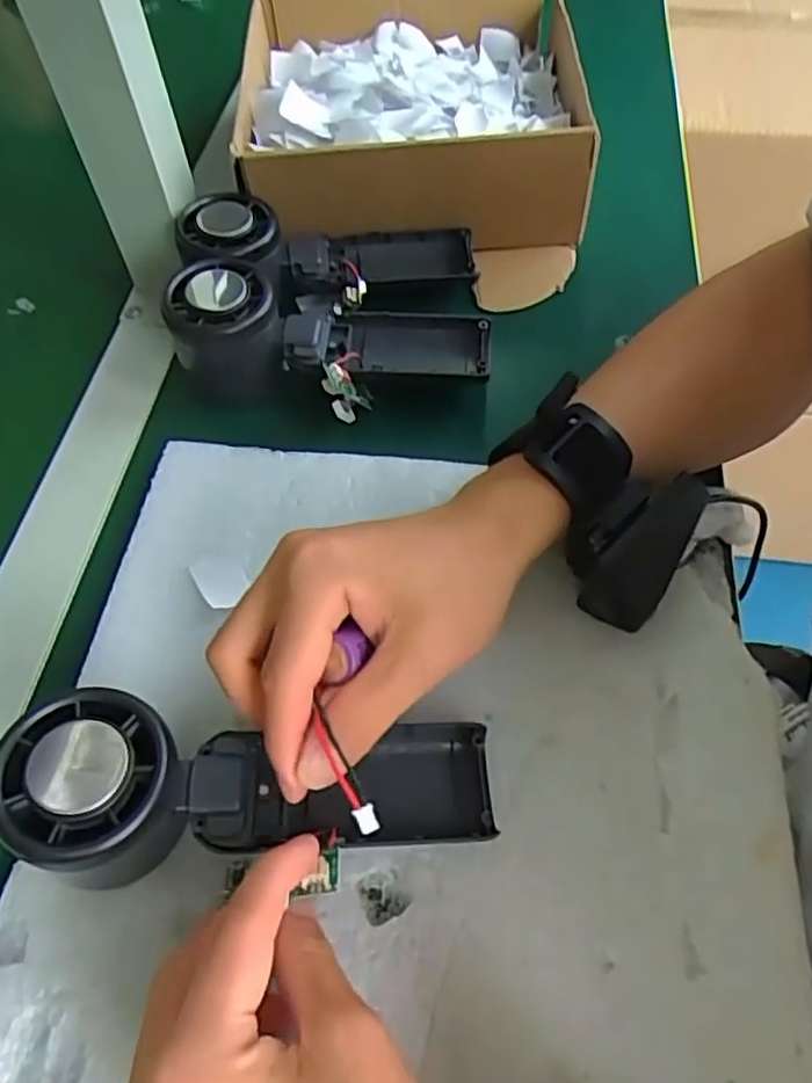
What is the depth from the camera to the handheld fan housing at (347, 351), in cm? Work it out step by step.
Edges: (164, 319), (489, 371)
Real size across the view ≈ 17.3 cm
Apparent size = √((489 − 164)² + (371 − 319)²) = 329 px
Focal length ≈ 740 px
Distance from the camera = focal length × real size / apparent size = 740 × 17.3 / 329 = 38.9 cm
